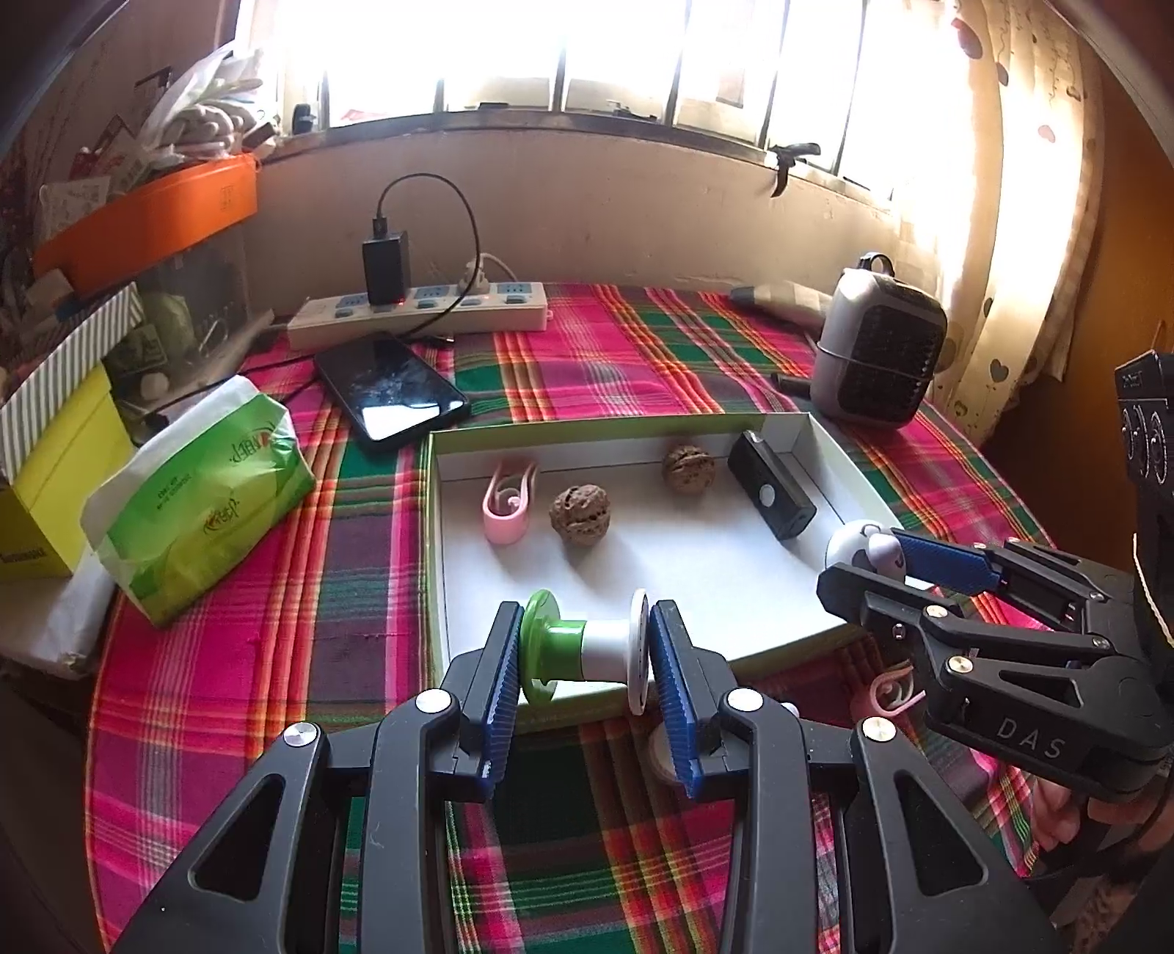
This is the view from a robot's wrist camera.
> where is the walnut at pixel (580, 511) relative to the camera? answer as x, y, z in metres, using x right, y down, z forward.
(-0.003, 0.006, 0.207)
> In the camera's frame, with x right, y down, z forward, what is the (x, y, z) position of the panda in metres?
(0.102, 0.017, 0.144)
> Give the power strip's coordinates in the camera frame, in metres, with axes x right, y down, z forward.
(-0.064, -0.174, 0.379)
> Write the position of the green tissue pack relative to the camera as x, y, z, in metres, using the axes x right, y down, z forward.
(-0.197, -0.006, 0.172)
